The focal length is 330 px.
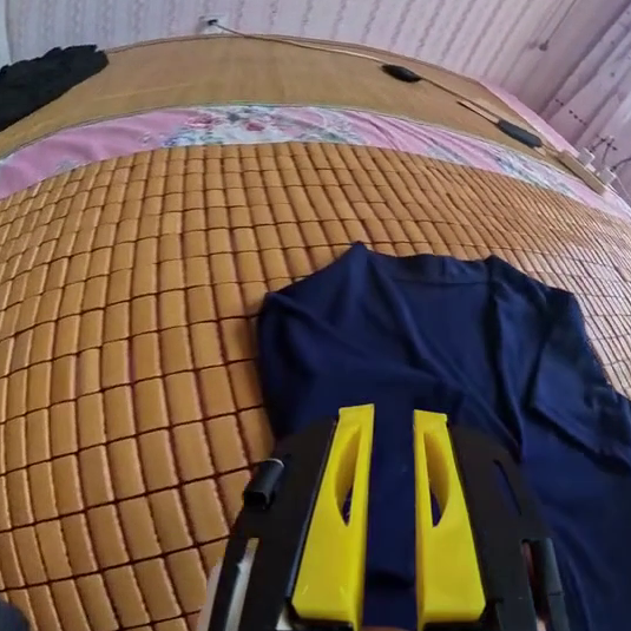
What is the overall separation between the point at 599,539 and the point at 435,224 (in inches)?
18.60

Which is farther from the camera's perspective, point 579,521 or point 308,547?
point 579,521

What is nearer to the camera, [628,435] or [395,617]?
[395,617]

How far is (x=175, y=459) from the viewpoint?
0.23m

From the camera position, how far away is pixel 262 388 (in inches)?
11.04

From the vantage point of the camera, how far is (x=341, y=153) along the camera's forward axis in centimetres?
56.4

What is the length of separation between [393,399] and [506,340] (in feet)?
0.58

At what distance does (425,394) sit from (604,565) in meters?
0.29

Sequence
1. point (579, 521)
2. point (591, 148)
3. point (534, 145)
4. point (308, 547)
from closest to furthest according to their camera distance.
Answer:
point (308, 547) → point (579, 521) → point (534, 145) → point (591, 148)

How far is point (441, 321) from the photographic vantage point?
35.4 centimetres

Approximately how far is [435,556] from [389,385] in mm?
238

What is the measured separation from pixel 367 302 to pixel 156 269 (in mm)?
226

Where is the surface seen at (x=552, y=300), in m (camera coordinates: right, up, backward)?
(0.332, 0.040, -0.401)

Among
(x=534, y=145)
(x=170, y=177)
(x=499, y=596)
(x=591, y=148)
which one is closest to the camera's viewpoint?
(x=499, y=596)

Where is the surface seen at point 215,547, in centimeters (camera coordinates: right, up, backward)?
(-8.2, -15.7, -19.8)

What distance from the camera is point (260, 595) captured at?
0.05 meters

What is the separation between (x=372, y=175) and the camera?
1.749ft

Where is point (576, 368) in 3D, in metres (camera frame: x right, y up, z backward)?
(0.339, -0.052, -0.344)

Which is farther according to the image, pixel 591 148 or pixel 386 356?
pixel 591 148

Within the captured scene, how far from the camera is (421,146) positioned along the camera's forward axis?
2.161 ft

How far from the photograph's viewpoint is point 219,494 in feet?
0.73

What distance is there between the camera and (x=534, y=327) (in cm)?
37.4

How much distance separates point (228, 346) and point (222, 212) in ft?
0.65
